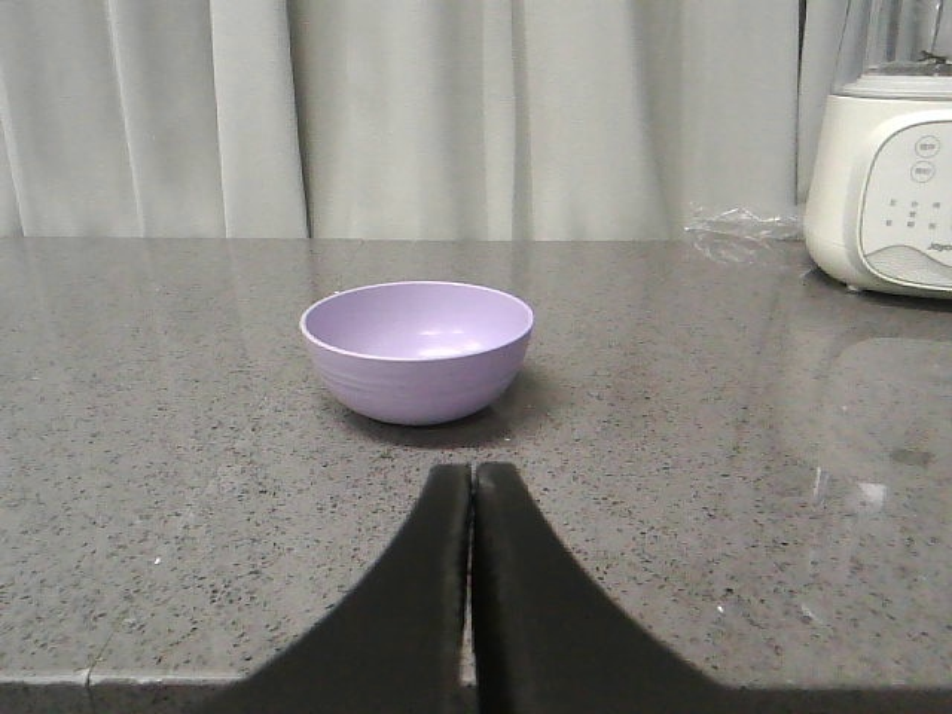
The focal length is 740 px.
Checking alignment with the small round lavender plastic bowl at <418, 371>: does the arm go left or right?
left

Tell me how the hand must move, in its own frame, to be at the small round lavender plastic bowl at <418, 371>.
Left 2.5 centimeters; down 7.8 centimeters; forward 23.4 centimeters.

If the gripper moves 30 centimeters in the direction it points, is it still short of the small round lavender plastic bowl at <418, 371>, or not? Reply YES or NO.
NO.

